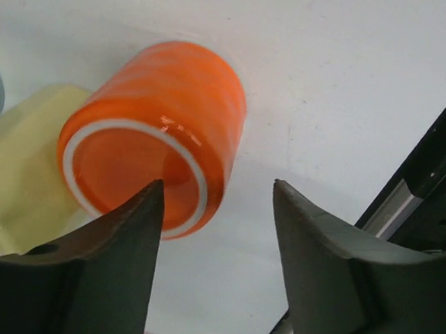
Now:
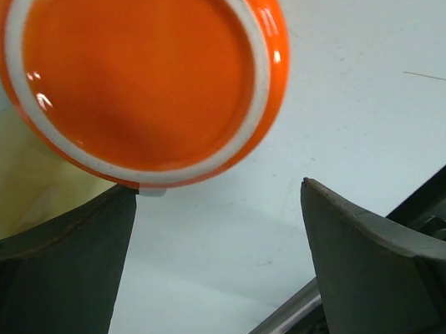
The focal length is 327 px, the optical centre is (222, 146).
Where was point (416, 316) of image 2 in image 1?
on the gripper
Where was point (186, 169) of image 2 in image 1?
moved
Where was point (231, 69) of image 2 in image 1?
moved
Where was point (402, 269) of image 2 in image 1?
on the gripper
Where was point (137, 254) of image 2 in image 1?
hidden
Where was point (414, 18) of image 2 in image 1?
out of view
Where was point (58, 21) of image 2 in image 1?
moved
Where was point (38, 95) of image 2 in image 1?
moved
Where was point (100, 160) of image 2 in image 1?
moved
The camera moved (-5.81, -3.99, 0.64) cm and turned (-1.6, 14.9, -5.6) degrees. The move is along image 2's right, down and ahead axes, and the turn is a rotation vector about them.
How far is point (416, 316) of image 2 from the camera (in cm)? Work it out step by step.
In image 1: it moves with the camera, so can't triangulate
Depth ≈ 6.5 cm
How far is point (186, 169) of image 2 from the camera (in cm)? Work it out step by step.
In image 1: it moved, so can't triangulate
Depth ≈ 10.4 cm
